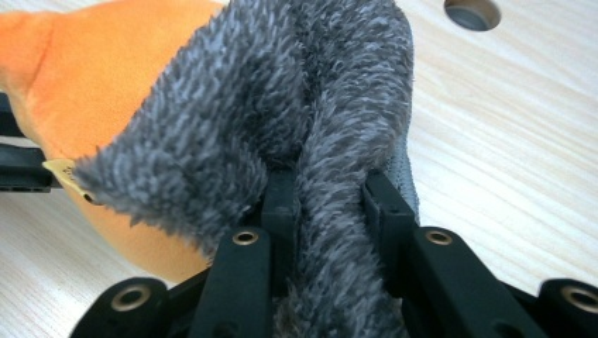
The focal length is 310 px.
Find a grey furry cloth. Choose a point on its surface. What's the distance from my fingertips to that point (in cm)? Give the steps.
Where the fingertips would meet: at (322, 192), depth ~ 11.2 cm
Grey furry cloth: at (281, 95), depth ~ 9.2 cm
Ahead = object depth - fingertip depth = 9.2 - 11.2 = -2.0 cm
Right of the fingertips ~ -1.4 cm
Down from the fingertips ~ -3.1 cm
Straight-line distance = sqrt(ahead**2 + right**2 + down**2) = sqrt((-2.0)**2 + (-1.4)**2 + (-3.1)**2) = 3.9 cm
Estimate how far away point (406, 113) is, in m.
0.106
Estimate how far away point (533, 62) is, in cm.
24.7
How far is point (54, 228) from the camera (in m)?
0.184
